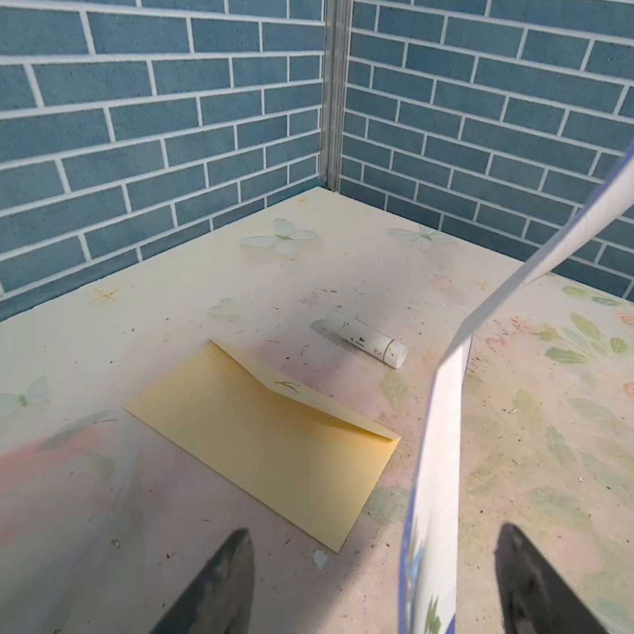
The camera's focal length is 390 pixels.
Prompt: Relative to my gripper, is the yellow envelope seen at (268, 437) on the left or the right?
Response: left

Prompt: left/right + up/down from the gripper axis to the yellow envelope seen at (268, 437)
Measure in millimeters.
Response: 86 to the left, 154 down

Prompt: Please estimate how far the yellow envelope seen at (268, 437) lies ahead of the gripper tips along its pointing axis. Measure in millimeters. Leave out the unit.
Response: 202

